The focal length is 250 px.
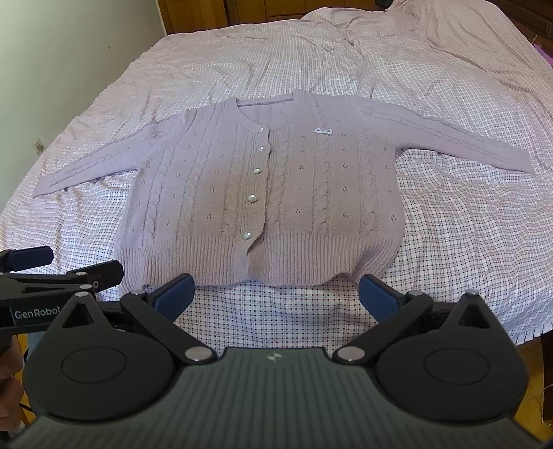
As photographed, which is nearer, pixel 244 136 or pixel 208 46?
pixel 244 136

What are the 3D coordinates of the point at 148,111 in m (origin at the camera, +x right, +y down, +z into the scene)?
(-0.364, -0.317, 0.624)

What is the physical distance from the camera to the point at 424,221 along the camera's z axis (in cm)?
31.3

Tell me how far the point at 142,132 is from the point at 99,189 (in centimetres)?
18.1

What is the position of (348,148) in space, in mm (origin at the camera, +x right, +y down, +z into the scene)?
(126, -123, 411)

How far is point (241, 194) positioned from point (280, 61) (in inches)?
22.74

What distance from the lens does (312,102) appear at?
508 millimetres

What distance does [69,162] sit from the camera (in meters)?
0.548

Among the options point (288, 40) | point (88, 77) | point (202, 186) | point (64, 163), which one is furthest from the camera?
point (88, 77)

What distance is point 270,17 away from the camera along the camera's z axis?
2215 millimetres

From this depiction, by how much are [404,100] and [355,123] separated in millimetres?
171

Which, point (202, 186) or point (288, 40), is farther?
point (288, 40)

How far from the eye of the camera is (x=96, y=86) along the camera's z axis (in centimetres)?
187.2

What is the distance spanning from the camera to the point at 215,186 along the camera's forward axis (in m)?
0.394

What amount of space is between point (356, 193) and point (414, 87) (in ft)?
1.238

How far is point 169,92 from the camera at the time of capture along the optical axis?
2.226ft

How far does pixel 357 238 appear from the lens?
310 millimetres

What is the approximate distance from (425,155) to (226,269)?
14.90 inches

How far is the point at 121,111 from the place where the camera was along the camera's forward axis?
2.203 feet

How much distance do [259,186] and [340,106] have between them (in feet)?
0.884

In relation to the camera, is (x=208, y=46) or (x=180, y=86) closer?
(x=180, y=86)

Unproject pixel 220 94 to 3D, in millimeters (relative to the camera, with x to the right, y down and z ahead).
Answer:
(-143, -331, 605)

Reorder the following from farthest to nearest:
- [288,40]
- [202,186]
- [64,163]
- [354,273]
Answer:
1. [288,40]
2. [64,163]
3. [202,186]
4. [354,273]
